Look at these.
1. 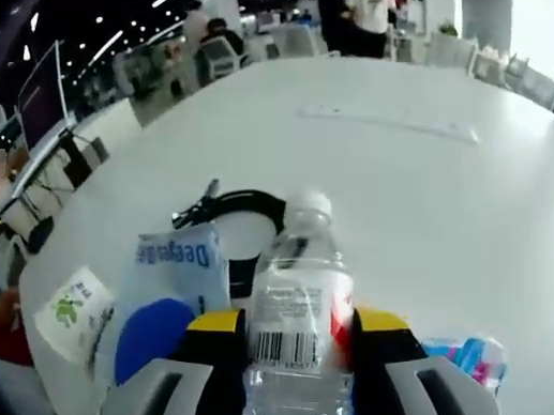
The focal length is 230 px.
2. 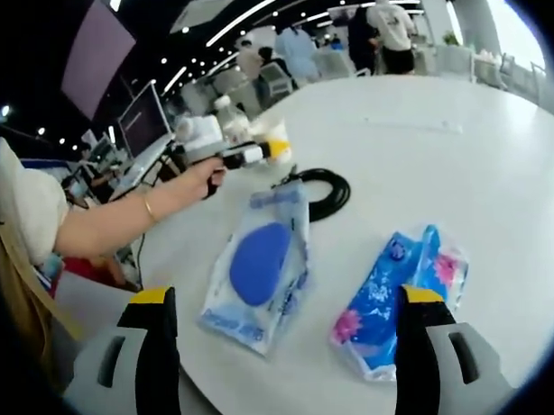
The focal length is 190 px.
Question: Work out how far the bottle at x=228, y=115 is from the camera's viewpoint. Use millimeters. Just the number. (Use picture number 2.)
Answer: 370

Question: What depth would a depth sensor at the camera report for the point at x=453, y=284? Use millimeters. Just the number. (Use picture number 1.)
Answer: 122

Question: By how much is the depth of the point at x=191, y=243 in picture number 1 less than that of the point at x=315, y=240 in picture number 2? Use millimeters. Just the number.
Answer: 81

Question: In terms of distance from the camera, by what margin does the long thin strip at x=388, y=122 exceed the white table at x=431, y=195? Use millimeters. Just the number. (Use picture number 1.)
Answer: 109

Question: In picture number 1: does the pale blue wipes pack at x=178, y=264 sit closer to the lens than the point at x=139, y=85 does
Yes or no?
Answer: Yes.

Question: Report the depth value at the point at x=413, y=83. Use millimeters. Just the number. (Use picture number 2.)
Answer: 481

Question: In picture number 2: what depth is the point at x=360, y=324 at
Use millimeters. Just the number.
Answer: 129

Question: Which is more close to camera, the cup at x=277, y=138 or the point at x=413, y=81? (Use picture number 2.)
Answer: cup at x=277, y=138

